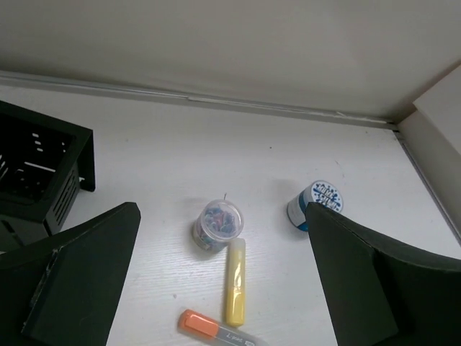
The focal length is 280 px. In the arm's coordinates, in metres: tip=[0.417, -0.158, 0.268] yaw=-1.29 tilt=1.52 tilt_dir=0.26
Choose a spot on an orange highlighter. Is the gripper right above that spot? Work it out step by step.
Orange highlighter: at (204, 327)
Spot straight below the gripper: (152, 304)
Error right in the picture ≈ 0.063 m
Error up in the picture ≈ -0.024 m
Picture right, in the arm's axes = (cos(yaw), sin(yaw)) = (cos(-1.29), sin(-1.29)) = (0.277, -0.961)
Picture up, in the arm's axes = (-sin(yaw), cos(yaw)) = (0.961, 0.277)
Move = error right × picture right + error up × picture up = 0.063 × (0.277, -0.961) + (-0.024) × (0.961, 0.277) = (-0.006, -0.067) m
Target = tip + move = (0.417, -0.158) + (-0.006, -0.067) = (0.411, -0.225) m
Length of the move = √((-0.006)² + (-0.067)²) = 0.067 m
Lined up (within 0.02 m)? 0.067 ≥ 0.02, so no
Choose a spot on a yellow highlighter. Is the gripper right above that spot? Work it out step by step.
Yellow highlighter: at (235, 266)
Spot straight below the gripper: (152, 304)
Error right in the picture ≈ 0.106 m
Error up in the picture ≈ 0.056 m
Picture right, in the arm's axes = (cos(yaw), sin(yaw)) = (cos(-1.29), sin(-1.29)) = (0.277, -0.961)
Picture up, in the arm's axes = (-sin(yaw), cos(yaw)) = (0.961, 0.277)
Move = error right × picture right + error up × picture up = 0.106 × (0.277, -0.961) + 0.056 × (0.961, 0.277) = (0.083, -0.086) m
Target = tip + move = (0.417, -0.158) + (0.083, -0.086) = (0.500, -0.244) m
Length of the move = √(0.083² + (-0.086)²) = 0.120 m
Lined up (within 0.02 m)? 0.120 ≥ 0.02, so no
